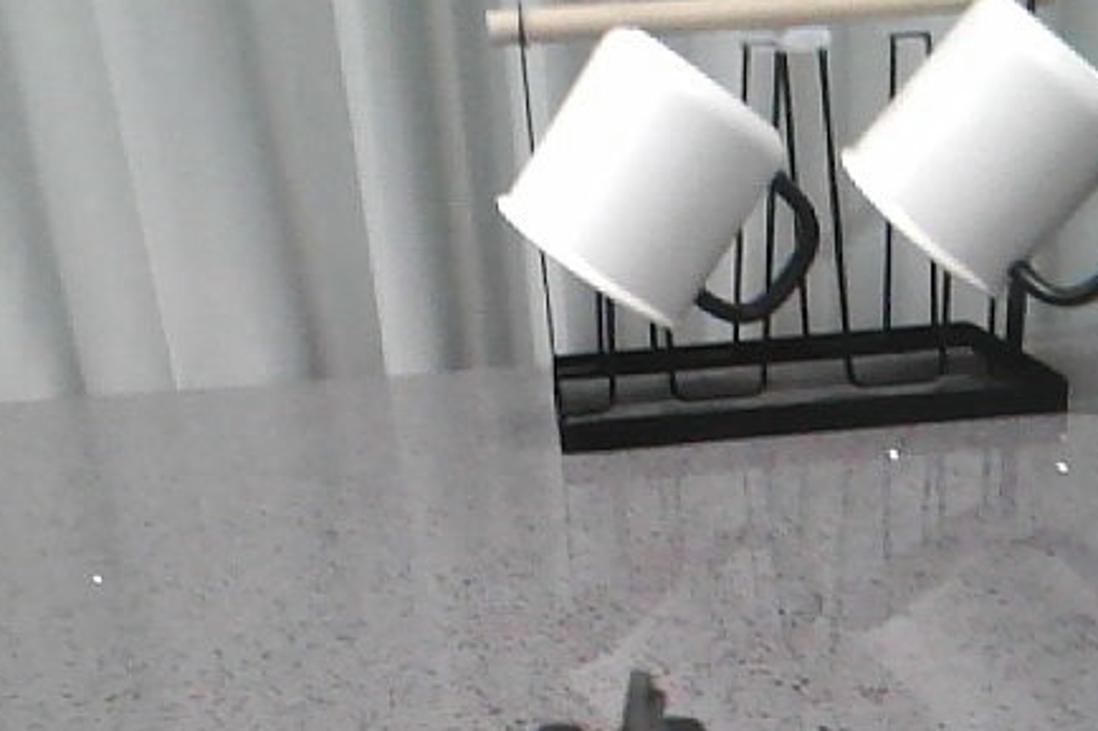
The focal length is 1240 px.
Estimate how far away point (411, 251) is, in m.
0.694
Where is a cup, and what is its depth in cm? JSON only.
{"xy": [651, 165], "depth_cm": 47.5}
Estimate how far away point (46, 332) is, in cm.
70.4
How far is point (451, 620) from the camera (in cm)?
39.5
